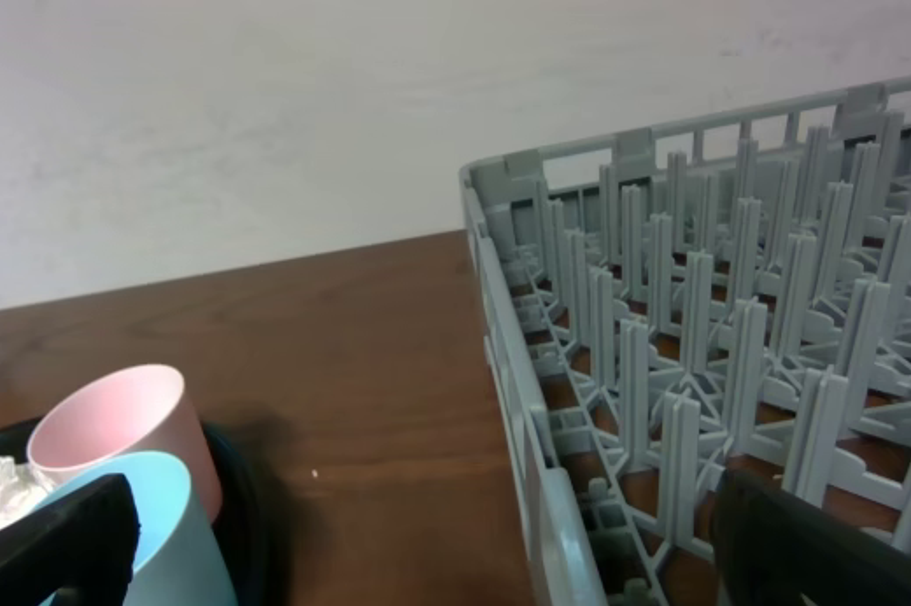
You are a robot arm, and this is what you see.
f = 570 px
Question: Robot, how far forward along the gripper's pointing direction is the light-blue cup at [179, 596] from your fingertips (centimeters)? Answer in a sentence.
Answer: The light-blue cup at [179, 596] lies ahead of the gripper tips, along the gripper axis, by 7.5 centimeters.

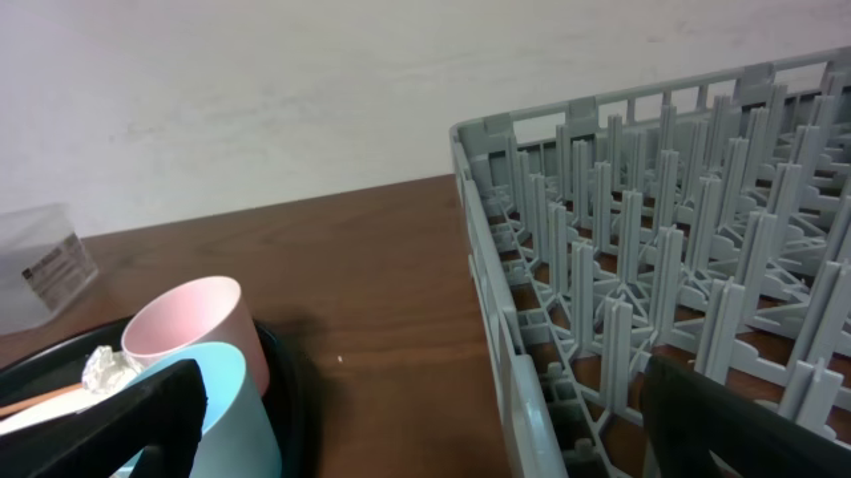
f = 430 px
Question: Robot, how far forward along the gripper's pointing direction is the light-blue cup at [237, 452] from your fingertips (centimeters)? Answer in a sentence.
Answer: The light-blue cup at [237, 452] lies ahead of the gripper tips, along the gripper axis, by 7.5 centimeters.

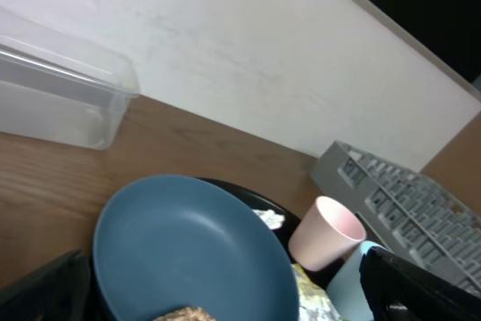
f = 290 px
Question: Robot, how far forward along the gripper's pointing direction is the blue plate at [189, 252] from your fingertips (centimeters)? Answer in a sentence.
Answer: The blue plate at [189, 252] lies ahead of the gripper tips, along the gripper axis, by 16.9 centimeters.

